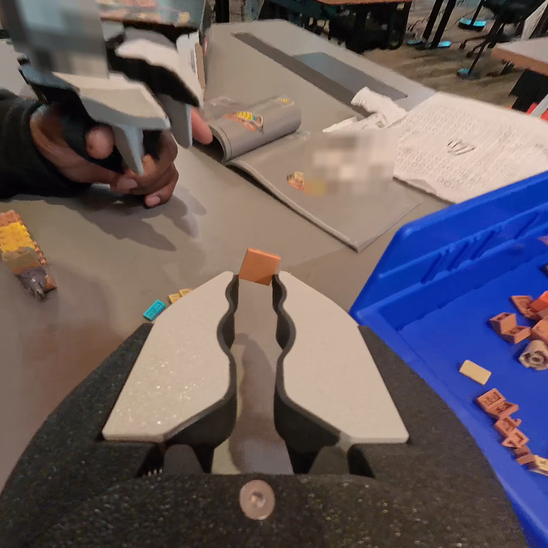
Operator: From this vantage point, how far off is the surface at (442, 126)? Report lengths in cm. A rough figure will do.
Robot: ~40 cm
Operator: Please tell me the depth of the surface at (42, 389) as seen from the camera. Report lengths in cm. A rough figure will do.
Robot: ~17 cm
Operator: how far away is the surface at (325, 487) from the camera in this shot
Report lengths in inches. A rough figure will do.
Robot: ~2 in
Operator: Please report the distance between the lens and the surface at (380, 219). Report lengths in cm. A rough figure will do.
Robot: ~31 cm
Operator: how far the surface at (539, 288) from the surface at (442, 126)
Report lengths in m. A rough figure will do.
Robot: ~0.24 m
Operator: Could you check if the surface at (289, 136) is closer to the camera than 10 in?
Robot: no
